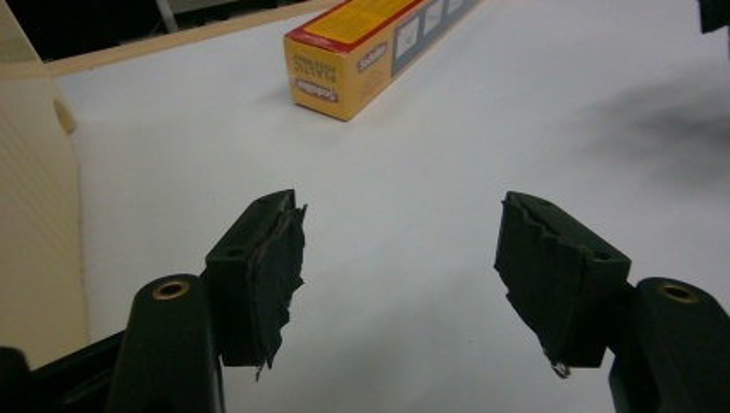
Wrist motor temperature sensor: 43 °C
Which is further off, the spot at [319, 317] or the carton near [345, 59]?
The carton near [345, 59].

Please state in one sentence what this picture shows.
The picture shows two dark gripper jaws held open above a white surface, with a yellow and red box lying beyond them.

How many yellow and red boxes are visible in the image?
One box

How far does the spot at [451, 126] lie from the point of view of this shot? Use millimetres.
274 mm.

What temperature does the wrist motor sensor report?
The wrist motor sensor reports a temperature of 43 °C.

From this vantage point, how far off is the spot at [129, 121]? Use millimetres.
291 mm.

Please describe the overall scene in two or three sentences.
A pale work surface fills most of the view, bordered by a cream-coloured panel on the left and a light-coloured edge at the back. A yellow and red printed box rests near the top of the view, while two dark gripper fingers with worn, ragged pads extend in from the lower left and lower right. Soft shadows fall across the surface.

